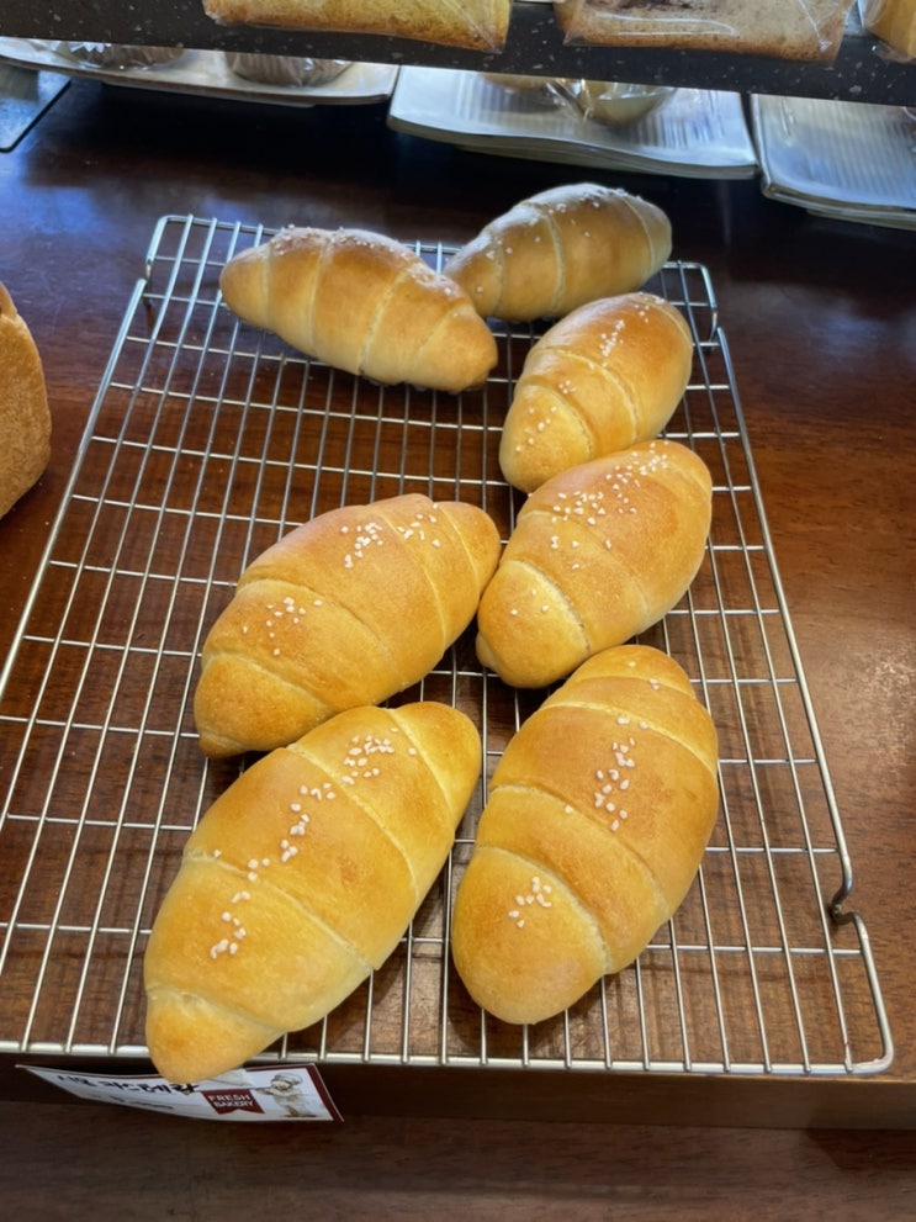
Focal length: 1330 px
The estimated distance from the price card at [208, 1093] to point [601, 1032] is 0.116 metres.
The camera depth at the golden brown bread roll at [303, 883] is 0.373 metres.
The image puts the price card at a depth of 0.385 metres.
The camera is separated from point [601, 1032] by 0.394 metres.
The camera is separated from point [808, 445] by 0.569 metres.
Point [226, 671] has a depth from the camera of 0.425 metres.
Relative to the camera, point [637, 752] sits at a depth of 0.402 metres.
